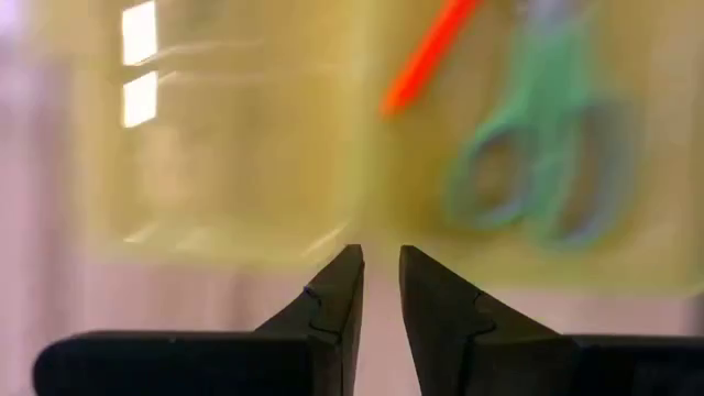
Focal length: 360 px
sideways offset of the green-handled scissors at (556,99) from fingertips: right: 3.1 inches
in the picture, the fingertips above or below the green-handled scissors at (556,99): below
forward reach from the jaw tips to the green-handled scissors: 2.6 inches
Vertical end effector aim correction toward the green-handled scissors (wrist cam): up
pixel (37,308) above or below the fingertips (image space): below
